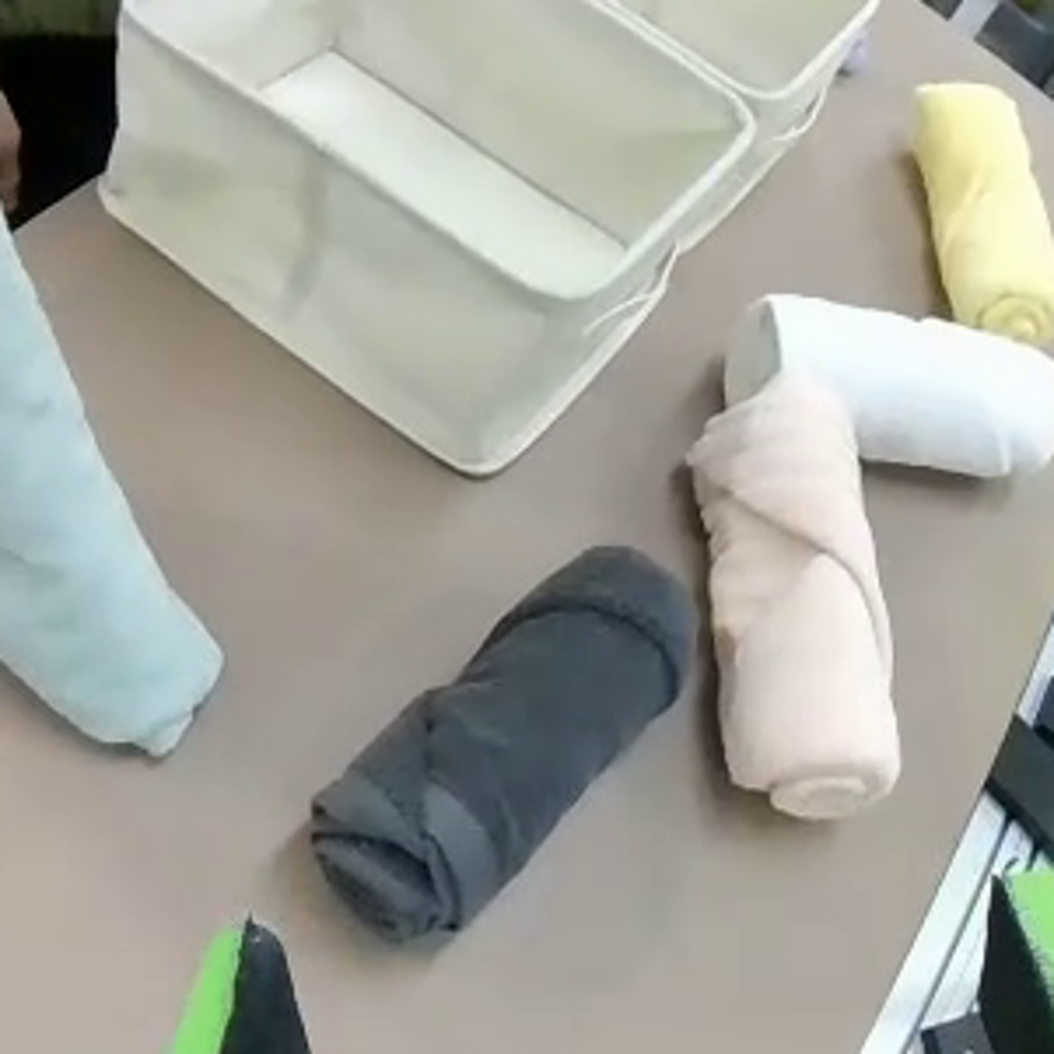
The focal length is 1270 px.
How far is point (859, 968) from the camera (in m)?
0.582
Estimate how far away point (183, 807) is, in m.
0.523
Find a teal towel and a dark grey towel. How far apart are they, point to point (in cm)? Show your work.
Teal towel: at (1, 502), depth ≈ 45.5 cm
Dark grey towel: at (446, 807), depth ≈ 47.6 cm
Gap in the image plane ≈ 20.4 cm
Depth gap = 47.6 - 45.5 = 2.1 cm
Straight-line distance = √(gap in the image plane² + depth gap²) = √(20.4² + 2.1²) = 20.5 cm
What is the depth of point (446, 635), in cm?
60.3
